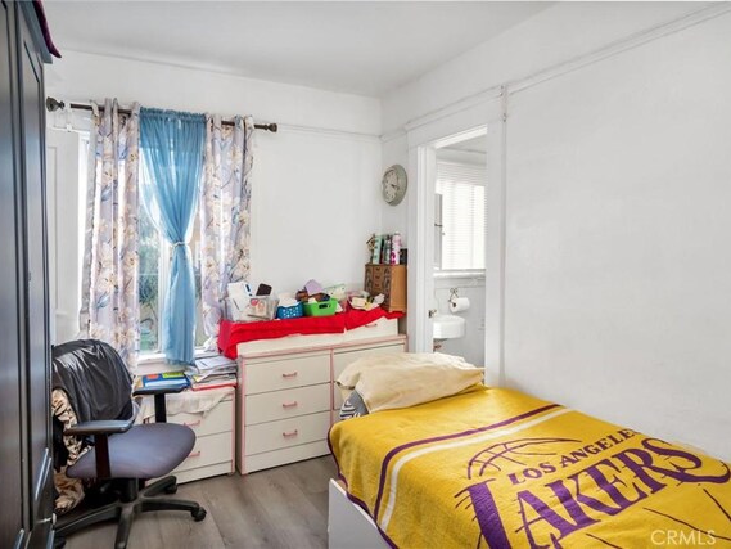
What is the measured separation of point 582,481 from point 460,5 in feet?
7.59

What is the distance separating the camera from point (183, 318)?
3127 mm

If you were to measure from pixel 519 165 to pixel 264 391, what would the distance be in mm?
2155

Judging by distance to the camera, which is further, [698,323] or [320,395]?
[320,395]

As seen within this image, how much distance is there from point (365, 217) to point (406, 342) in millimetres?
1102

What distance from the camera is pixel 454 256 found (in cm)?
444

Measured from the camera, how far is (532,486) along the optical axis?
1634mm

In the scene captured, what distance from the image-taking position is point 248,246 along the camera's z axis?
3399 mm

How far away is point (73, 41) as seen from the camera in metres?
2.86

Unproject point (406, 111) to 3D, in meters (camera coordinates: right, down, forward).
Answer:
(0.32, -1.28, 3.69)

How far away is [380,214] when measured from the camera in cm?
408

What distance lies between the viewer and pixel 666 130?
1.99 metres

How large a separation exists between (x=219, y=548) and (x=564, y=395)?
1.92 metres

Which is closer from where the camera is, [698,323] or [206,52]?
[698,323]

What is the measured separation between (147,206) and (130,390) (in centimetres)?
122

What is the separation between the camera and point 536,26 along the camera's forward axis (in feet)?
8.42

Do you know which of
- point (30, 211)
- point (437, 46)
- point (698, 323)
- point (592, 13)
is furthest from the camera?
point (437, 46)

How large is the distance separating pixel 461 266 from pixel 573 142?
86.7 inches

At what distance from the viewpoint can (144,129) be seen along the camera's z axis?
10.2 ft

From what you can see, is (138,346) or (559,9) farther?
(138,346)

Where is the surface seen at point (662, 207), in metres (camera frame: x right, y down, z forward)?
(1.28, -0.29, 2.01)

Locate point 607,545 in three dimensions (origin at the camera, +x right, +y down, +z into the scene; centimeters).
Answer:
(69, 78, 134)

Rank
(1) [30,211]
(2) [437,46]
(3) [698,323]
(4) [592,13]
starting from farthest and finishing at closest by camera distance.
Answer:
(2) [437,46] > (4) [592,13] > (3) [698,323] > (1) [30,211]
